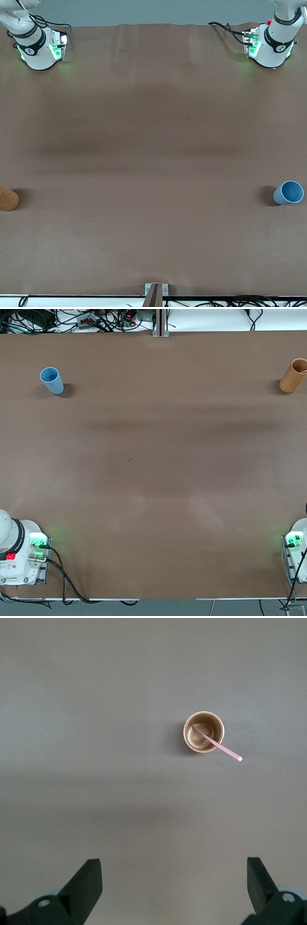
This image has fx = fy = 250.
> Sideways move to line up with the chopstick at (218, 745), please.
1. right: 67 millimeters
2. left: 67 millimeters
1. right: 67 millimeters
